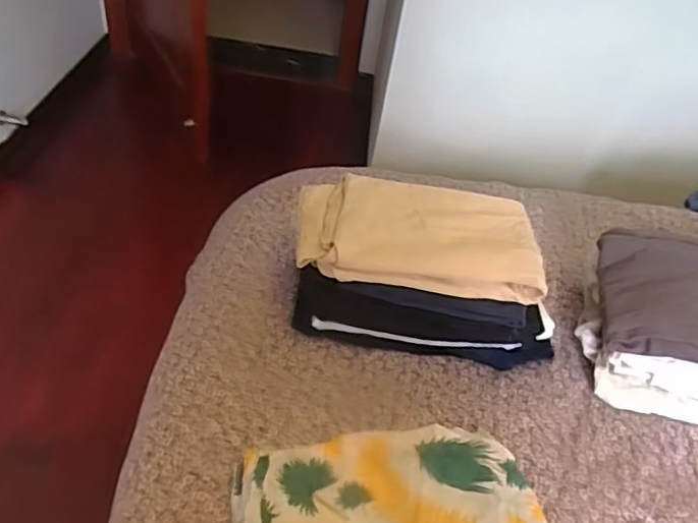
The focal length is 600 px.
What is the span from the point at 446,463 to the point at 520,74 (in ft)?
3.545

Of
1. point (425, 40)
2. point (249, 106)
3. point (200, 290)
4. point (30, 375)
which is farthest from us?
point (249, 106)

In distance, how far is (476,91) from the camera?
4.631 feet

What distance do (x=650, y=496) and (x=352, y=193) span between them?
0.456 meters

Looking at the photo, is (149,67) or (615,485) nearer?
(615,485)

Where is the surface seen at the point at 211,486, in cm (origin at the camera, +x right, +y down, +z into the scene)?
(-13.1, 21.5, 57.1)

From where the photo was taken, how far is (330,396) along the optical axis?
658 mm

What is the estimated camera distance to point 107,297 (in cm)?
128.8

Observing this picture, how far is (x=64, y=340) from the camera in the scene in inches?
47.94

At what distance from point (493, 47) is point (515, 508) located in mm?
1104

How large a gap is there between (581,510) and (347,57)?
1871 millimetres

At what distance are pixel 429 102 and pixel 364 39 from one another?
801 mm

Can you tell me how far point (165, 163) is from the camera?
178.4cm

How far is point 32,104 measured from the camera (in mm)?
1726

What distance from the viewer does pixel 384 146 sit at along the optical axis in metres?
1.498

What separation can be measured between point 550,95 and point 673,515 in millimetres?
1052

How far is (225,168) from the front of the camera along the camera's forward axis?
1.746 m

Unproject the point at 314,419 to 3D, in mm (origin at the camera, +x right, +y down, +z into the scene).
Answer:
(-36, 166, 629)

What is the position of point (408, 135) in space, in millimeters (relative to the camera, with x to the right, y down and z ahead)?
(145, -309, 1473)

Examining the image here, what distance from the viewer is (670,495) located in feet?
2.034

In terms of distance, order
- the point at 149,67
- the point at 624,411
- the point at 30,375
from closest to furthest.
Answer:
the point at 624,411
the point at 30,375
the point at 149,67

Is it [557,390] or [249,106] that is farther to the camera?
[249,106]

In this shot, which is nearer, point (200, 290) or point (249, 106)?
point (200, 290)
